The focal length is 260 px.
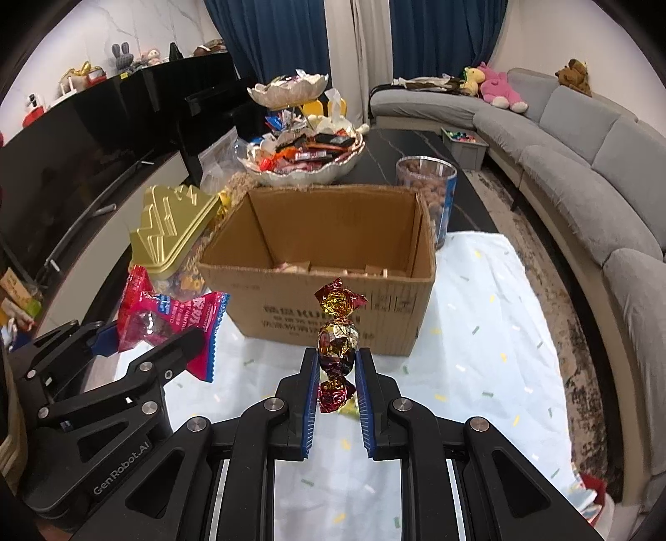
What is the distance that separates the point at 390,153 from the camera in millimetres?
719

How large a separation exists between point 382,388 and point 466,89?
2494 mm

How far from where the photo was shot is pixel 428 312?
1.140ft

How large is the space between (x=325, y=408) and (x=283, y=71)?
2.712 meters

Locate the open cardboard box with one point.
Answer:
(311, 302)

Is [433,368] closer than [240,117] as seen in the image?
Yes

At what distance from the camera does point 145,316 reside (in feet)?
0.382

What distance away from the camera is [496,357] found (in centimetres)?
28.7

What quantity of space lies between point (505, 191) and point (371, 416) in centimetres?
167.5

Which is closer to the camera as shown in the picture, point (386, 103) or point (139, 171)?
point (139, 171)

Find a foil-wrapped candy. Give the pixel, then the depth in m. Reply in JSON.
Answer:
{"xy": [338, 333], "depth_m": 0.113}

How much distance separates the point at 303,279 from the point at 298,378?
0.129 metres

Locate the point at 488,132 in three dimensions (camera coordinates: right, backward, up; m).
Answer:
(0.930, -1.168, 0.949)

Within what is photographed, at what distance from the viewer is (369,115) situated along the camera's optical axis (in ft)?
5.525

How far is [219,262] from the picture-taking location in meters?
0.278

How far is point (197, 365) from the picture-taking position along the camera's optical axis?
5.15 inches

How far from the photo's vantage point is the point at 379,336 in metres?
0.271

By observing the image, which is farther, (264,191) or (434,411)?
(264,191)

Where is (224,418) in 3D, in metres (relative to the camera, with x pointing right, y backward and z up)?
(-0.143, -0.275, -0.168)
